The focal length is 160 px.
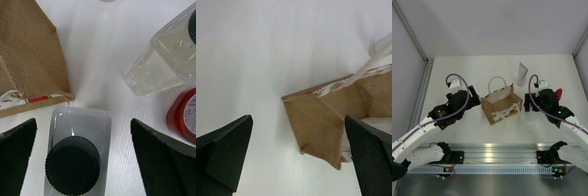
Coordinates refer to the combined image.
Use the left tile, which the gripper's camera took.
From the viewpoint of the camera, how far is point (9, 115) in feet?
0.922

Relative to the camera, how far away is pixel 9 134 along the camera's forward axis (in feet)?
0.319

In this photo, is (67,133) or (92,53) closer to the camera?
(67,133)

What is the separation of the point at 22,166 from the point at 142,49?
25.2 cm

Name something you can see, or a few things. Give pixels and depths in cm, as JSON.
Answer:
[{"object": "dark grey cap", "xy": [74, 163], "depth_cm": 9.3}, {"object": "red bottle", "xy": [195, 116], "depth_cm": 20.0}]

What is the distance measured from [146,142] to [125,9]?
254mm

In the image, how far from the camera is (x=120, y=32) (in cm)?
28.3

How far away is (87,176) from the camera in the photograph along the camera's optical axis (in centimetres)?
9.3

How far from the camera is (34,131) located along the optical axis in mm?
141

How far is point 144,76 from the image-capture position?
0.181 metres

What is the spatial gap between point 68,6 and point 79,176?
293 millimetres

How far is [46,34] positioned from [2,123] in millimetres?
180

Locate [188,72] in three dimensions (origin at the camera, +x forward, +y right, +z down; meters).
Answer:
(0.117, 0.064, -0.018)

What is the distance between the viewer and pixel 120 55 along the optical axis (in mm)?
280

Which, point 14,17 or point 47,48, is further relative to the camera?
point 47,48

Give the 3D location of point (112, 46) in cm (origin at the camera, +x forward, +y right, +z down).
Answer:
(28.2, 2.4, -8.9)

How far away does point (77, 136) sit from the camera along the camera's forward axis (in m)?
0.106

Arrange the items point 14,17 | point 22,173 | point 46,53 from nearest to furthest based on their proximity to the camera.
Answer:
point 22,173 → point 14,17 → point 46,53
